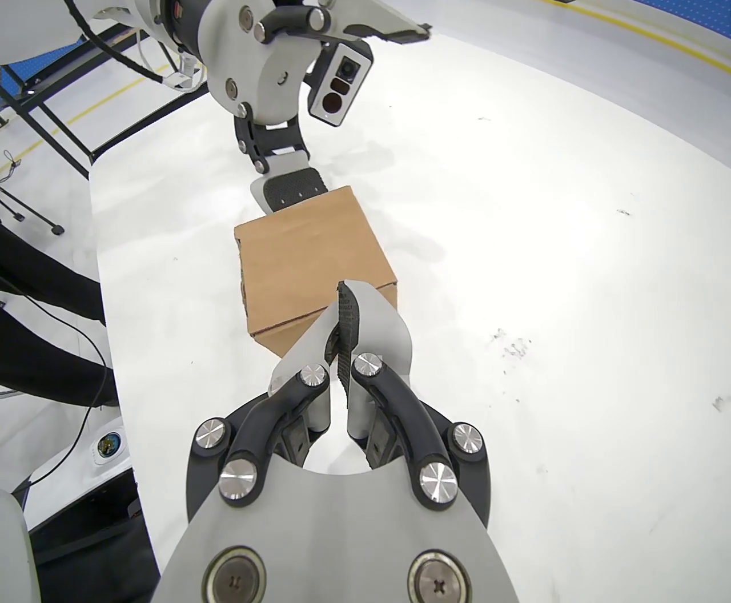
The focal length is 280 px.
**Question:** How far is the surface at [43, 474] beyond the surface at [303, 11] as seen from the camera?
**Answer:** Around 0.431 meters, I think.

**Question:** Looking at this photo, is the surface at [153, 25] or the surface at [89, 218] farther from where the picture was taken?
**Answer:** The surface at [89, 218], by depth.

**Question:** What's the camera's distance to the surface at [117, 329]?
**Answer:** The depth is 0.265 meters.

